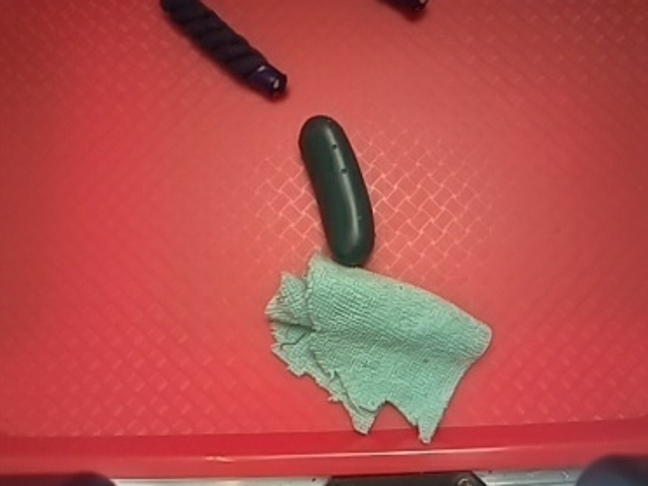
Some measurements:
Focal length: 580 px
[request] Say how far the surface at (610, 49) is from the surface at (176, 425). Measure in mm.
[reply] 292 mm.
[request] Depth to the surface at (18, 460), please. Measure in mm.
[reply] 263 mm.
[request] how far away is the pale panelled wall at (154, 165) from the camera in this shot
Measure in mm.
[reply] Not visible.
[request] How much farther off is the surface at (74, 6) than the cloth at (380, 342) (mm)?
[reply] 53 mm.
